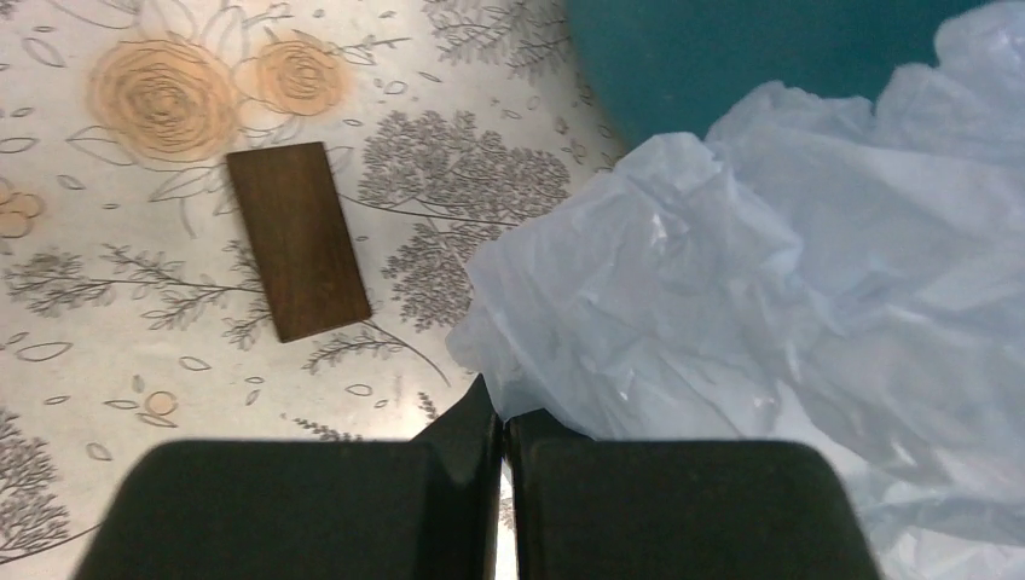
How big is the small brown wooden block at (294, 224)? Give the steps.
True size ≈ 5.9 cm
Endpoints: (273, 148), (325, 330)
Size in pixels = √((325 - 273)² + (330 - 148)²) = 189 px
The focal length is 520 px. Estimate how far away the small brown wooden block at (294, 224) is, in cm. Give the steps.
Distance = focal length × true size / size in pixels = 520 × 5.9 / 189 = 16.2 cm
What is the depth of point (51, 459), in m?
0.14
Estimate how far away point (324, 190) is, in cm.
16.7
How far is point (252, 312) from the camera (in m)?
0.17
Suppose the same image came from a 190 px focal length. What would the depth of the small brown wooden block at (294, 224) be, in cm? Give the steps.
Distance = focal length × true size / size in pixels = 190 × 5.9 / 189 = 5.9 cm
